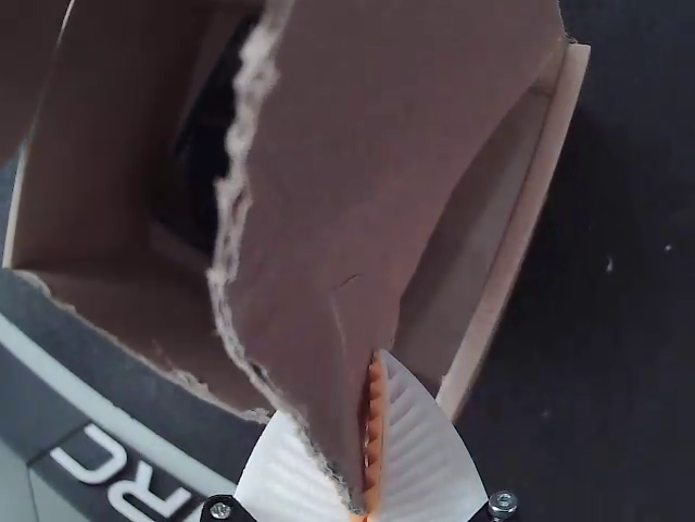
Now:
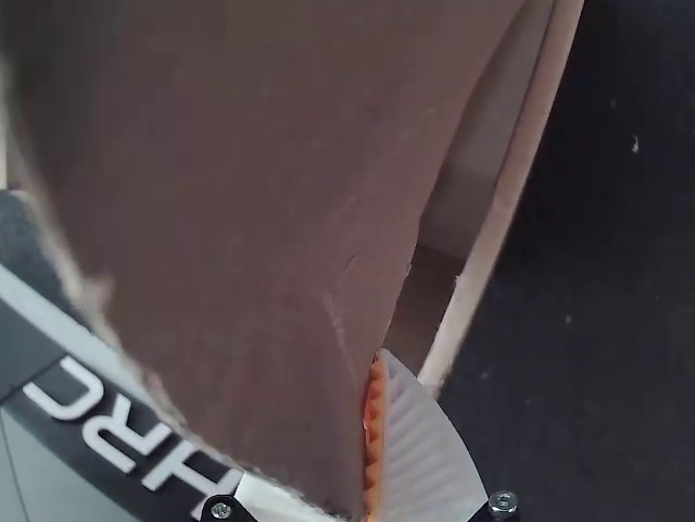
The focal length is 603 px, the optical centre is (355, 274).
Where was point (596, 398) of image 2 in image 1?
[572, 480]
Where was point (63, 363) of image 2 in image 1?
[87, 430]
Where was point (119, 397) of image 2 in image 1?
[142, 464]
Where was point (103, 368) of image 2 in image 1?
[126, 437]
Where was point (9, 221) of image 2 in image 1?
[34, 295]
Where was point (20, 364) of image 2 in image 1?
[45, 428]
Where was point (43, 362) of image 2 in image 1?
[68, 428]
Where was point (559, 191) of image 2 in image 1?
[541, 307]
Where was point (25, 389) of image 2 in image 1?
[52, 453]
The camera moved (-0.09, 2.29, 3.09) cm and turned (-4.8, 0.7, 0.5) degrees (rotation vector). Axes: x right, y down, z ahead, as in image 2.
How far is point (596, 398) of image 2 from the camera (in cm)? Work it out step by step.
Same point in image 1: (572, 480)
Lens distortion: too large to triangulate
Estimated depth ≈ 22.5 cm
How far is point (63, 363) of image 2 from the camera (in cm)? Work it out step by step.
Same point in image 1: (87, 430)
Lens distortion: too large to triangulate
Estimated depth ≈ 35.4 cm
